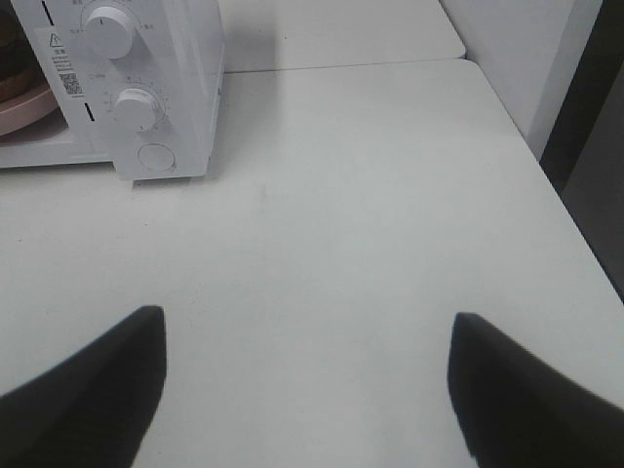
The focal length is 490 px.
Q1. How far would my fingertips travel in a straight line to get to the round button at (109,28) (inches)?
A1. About 13.9 in

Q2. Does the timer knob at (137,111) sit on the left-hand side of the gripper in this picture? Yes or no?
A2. Yes

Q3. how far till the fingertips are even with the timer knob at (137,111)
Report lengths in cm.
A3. About 34.3 cm

